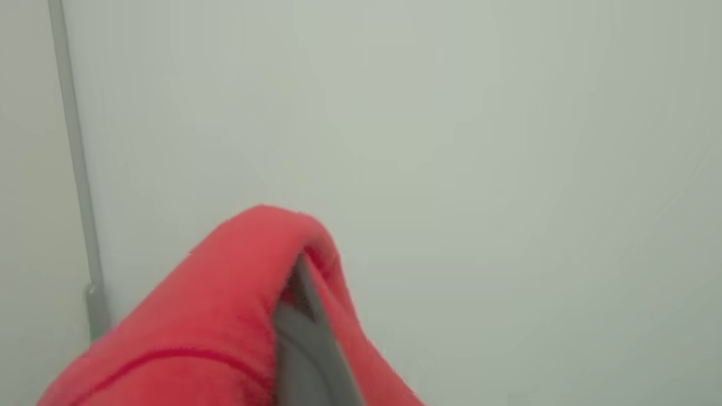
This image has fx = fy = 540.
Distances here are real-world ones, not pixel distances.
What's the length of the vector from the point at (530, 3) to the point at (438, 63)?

About 4.6 inches

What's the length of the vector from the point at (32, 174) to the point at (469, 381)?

About 30.6 inches

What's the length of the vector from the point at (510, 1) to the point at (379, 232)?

About 12.4 inches

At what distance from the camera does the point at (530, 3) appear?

About 27.9 inches

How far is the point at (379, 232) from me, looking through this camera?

About 31.1 inches

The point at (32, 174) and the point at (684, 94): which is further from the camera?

The point at (32, 174)

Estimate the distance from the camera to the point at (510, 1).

About 28.2 inches

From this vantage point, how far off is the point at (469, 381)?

About 31.9 inches

